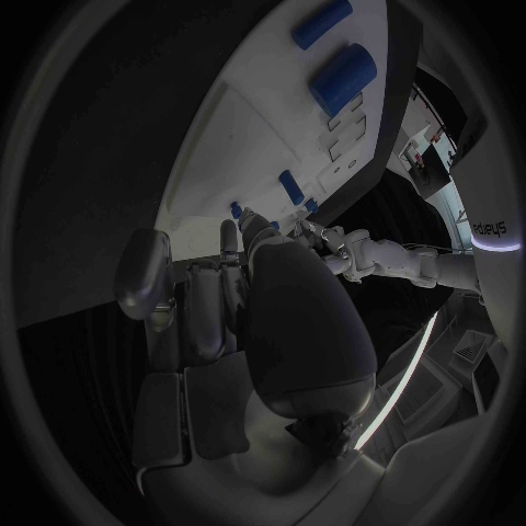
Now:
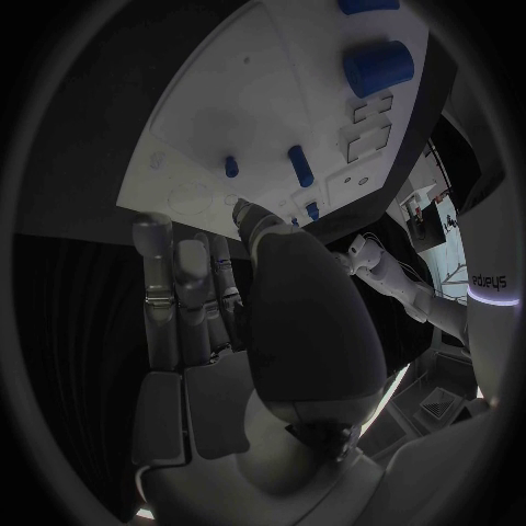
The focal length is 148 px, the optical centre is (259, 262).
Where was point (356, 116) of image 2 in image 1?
[331, 125]
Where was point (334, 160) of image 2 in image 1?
[320, 162]
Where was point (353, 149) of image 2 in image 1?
[334, 150]
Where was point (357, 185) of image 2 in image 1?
[347, 169]
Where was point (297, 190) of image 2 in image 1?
hidden
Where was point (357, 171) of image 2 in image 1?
[344, 160]
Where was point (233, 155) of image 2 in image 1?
[236, 200]
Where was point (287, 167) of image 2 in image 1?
[280, 188]
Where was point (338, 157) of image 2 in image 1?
[323, 158]
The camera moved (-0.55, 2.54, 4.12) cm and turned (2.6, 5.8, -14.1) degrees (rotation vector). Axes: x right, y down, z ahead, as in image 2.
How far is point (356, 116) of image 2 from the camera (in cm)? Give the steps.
In image 1: (331, 125)
Lens distortion: too large to triangulate
Estimated depth ≈ 11.1 cm
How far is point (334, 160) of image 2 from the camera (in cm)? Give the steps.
In image 1: (320, 162)
Lens distortion: too large to triangulate
Estimated depth ≈ 19.0 cm
